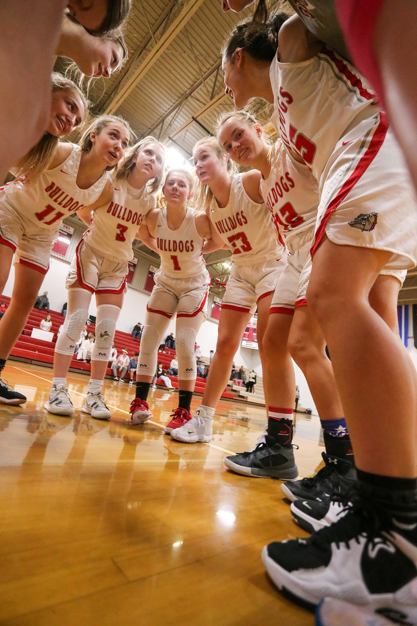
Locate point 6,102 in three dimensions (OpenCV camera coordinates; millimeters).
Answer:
(-179, -186, 269)

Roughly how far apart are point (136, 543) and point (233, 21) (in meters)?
7.62

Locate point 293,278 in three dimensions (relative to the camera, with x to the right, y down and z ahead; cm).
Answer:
(36, -15, 128)

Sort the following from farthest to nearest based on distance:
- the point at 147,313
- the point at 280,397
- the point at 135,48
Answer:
the point at 135,48, the point at 147,313, the point at 280,397

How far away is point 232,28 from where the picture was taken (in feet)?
19.2

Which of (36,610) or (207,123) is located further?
(207,123)

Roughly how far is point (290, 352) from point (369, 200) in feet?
1.96

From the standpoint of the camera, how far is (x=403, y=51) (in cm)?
26

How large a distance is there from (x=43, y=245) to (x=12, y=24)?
66.8 inches

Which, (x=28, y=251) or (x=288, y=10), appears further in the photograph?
(x=28, y=251)

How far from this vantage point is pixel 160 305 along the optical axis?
2080mm

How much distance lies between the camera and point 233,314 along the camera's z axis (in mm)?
1754

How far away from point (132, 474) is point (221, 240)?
5.36ft

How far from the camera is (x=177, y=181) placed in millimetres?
2102

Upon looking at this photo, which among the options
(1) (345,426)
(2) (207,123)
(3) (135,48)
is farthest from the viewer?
(2) (207,123)

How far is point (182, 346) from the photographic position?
2.00 metres

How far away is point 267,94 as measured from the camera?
3.75 feet

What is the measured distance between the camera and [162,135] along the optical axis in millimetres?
8102

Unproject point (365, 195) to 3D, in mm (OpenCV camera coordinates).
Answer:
(326, -243, 629)

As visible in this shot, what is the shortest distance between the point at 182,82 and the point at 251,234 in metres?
7.11

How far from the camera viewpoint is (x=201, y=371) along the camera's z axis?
11.2 meters

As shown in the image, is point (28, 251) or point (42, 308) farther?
point (42, 308)

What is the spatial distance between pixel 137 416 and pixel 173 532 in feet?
4.18
